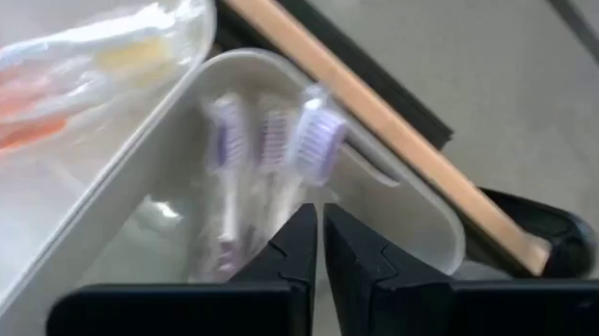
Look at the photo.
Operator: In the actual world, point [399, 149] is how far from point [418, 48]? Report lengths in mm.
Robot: 766 mm
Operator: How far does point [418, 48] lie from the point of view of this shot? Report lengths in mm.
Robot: 806 mm
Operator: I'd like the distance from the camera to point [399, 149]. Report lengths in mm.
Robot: 150 mm
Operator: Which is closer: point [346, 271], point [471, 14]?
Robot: point [346, 271]
